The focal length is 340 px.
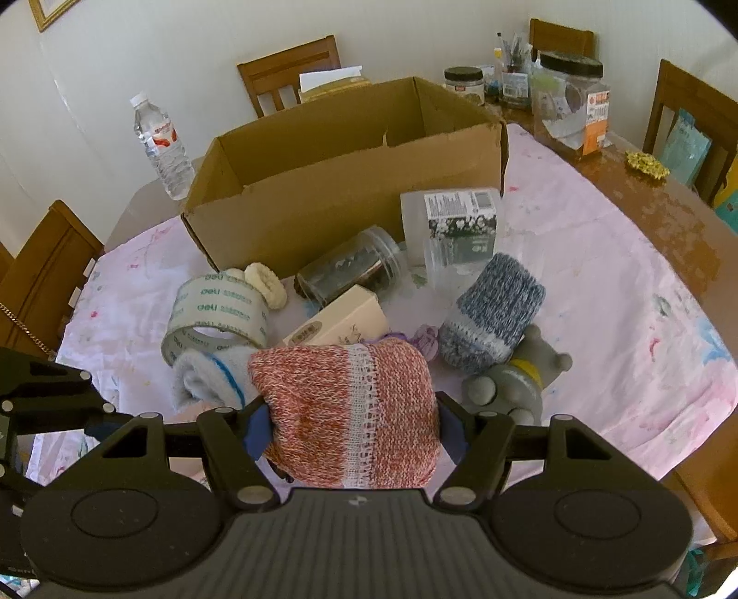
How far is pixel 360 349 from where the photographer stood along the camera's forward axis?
0.132 m

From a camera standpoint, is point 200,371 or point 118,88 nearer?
point 200,371

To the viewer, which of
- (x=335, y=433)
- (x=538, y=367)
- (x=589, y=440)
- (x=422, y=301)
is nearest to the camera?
(x=589, y=440)

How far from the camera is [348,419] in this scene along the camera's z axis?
116 mm

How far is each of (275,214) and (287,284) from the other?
77mm

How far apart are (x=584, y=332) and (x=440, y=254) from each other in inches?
5.11

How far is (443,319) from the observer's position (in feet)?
0.866

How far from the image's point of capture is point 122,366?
0.310 metres

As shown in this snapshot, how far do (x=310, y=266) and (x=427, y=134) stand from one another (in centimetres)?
31.3

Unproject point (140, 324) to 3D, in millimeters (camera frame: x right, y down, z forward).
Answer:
(-251, 10, 345)

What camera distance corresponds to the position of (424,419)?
0.392ft

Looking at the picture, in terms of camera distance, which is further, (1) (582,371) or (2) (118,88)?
(2) (118,88)

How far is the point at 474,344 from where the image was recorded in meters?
0.195

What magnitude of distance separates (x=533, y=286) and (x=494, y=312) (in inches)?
1.12

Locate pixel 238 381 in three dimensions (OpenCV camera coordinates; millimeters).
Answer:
(-70, 39, 193)

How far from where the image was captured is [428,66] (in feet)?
3.719

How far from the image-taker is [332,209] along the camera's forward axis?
280mm

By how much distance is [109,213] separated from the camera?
4.267 ft

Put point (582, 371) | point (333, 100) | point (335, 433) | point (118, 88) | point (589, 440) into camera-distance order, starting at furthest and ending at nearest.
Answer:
1. point (118, 88)
2. point (333, 100)
3. point (582, 371)
4. point (335, 433)
5. point (589, 440)

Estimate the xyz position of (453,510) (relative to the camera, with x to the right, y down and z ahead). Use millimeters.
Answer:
(17, 34, 52)

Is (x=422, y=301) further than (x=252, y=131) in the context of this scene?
No

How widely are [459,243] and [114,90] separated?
151.7cm

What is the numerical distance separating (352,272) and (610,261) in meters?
0.242
